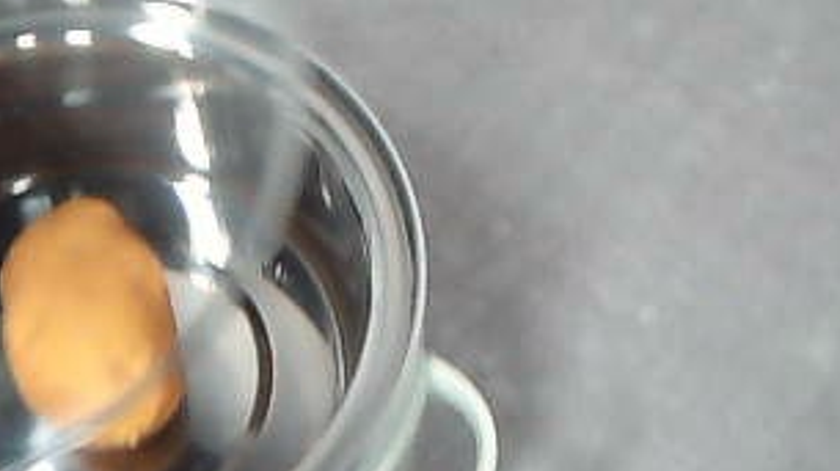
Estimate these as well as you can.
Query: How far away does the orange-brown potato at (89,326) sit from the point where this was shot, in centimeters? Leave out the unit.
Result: 42.4
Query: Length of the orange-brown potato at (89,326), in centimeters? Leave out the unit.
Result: 9.0
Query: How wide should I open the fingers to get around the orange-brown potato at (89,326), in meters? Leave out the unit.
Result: 0.059
